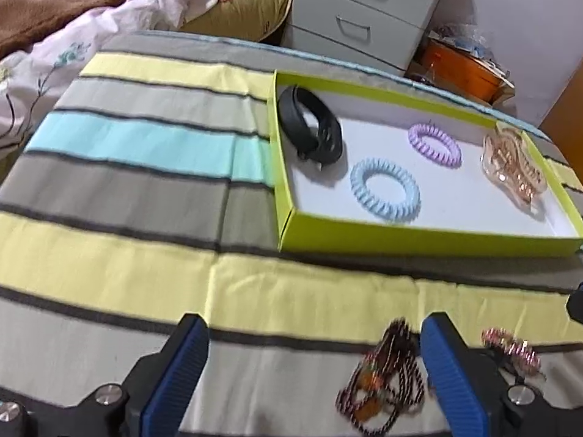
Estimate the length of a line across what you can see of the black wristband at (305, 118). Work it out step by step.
True span ≈ 6.1 cm
Edge pixels: (287, 88), (333, 163)
Apparent span = √((333 − 287)² + (163 − 88)²) = 88 px
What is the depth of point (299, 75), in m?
0.287
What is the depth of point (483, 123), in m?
0.349
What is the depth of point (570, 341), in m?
0.232
